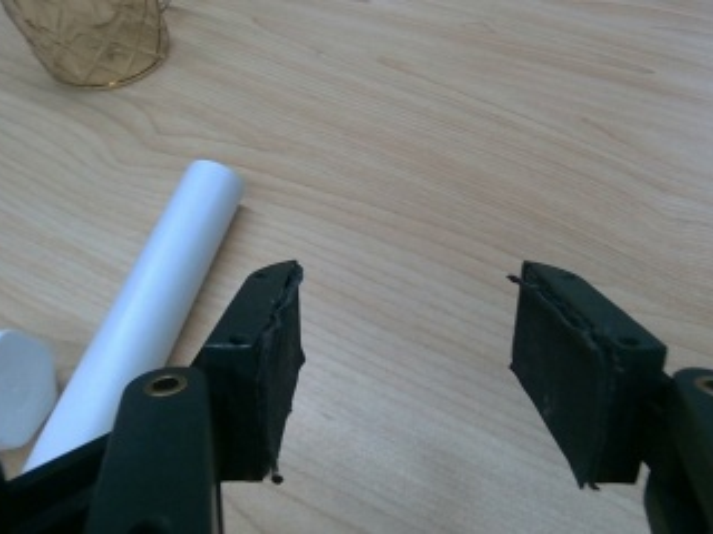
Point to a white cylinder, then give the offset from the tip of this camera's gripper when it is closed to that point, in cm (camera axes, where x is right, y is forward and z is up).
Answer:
(150, 301), offset (-8.4, 5.9, -0.6)

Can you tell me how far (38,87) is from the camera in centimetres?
27.3

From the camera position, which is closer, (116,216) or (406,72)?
(116,216)

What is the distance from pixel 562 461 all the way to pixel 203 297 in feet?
0.468

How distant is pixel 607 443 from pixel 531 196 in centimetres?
16.2

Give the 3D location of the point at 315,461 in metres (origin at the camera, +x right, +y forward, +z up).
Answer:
(-0.013, 0.158, -0.064)

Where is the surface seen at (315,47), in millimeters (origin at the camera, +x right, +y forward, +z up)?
(-24, 285, 129)

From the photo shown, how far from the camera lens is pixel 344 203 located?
0.218 meters

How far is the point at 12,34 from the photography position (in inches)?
11.97

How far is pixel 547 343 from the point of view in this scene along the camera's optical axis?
0.087 m

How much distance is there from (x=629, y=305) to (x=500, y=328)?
0.052 m

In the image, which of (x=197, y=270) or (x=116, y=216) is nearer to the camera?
(x=197, y=270)

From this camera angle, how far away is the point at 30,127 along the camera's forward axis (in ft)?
0.833

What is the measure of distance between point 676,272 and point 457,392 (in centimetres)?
10.6

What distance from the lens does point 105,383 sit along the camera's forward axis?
15.6cm

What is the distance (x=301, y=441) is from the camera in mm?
162

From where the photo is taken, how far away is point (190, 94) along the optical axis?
264 millimetres

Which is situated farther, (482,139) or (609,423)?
(482,139)
